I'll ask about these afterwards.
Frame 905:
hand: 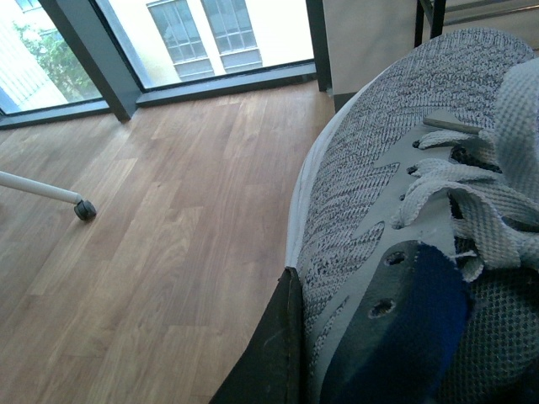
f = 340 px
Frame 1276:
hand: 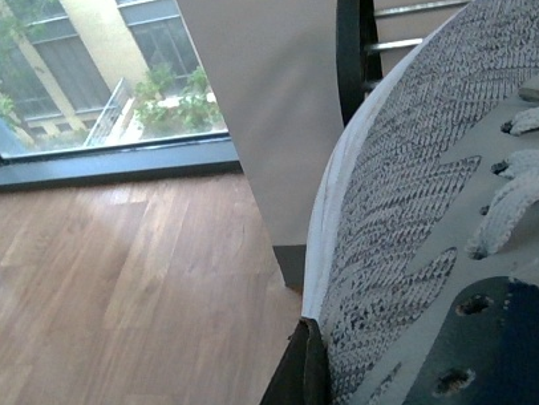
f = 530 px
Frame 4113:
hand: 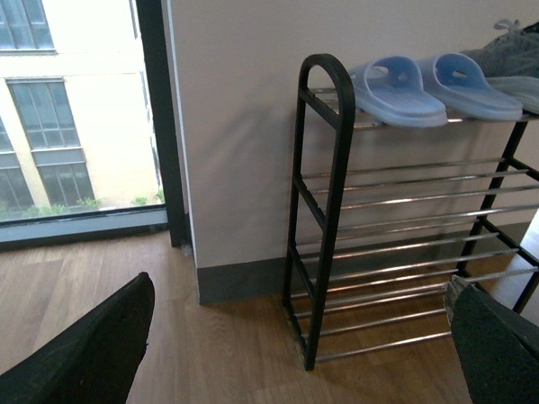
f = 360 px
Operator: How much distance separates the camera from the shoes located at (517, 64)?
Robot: About 21.1 inches.
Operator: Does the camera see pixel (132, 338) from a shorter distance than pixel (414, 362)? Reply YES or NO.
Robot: YES.
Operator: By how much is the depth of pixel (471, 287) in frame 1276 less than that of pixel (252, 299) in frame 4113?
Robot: 31.8 inches.
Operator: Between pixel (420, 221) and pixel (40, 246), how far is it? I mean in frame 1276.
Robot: About 53.9 inches.
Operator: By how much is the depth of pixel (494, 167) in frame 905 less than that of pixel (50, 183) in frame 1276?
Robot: 53.1 inches.
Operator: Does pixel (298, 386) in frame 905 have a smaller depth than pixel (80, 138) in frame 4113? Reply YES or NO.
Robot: YES.
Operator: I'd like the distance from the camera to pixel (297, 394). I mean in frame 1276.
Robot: About 2.9 inches.
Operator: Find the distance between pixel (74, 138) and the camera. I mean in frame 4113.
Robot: About 40.6 inches.
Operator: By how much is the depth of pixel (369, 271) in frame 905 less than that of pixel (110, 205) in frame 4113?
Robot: 42.6 inches.
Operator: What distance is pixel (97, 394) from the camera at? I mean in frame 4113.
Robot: About 2.8 inches.
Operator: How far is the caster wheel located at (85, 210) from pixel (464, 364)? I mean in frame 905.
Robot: About 44.1 inches.
